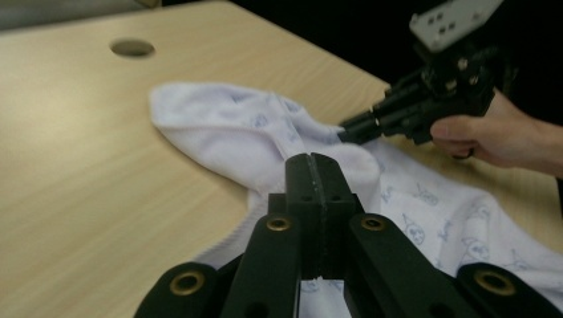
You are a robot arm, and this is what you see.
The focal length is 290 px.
Query: In terms of distance from the camera, by what margin does the spot at pixel x=233, y=90 exceed the spot at pixel x=85, y=151?
Result: It's 0.073 meters farther away.
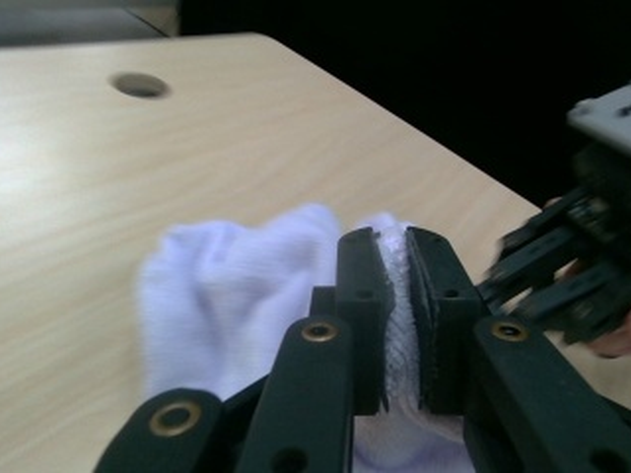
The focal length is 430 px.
Query: In terms of distance from the camera, by what margin does the spot at pixel x=111, y=274 exceed the spot at pixel x=570, y=418?
Result: It's 0.206 meters farther away.
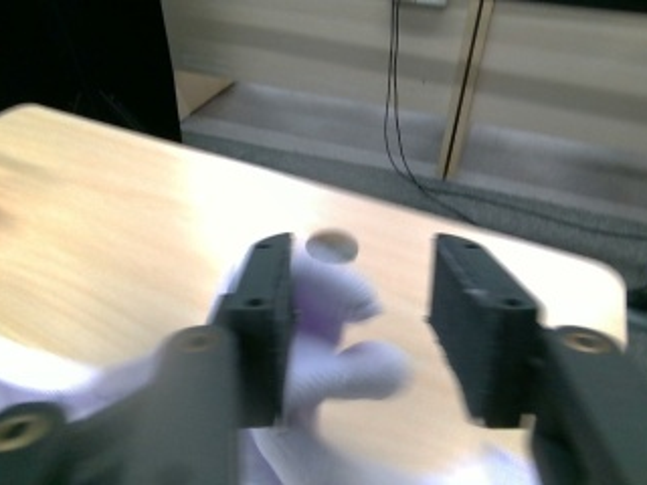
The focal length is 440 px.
Query: In terms of distance from the camera, by what margin does the spot at pixel x=532, y=265 exceed the spot at pixel x=474, y=372?
Result: It's 0.312 meters farther away.
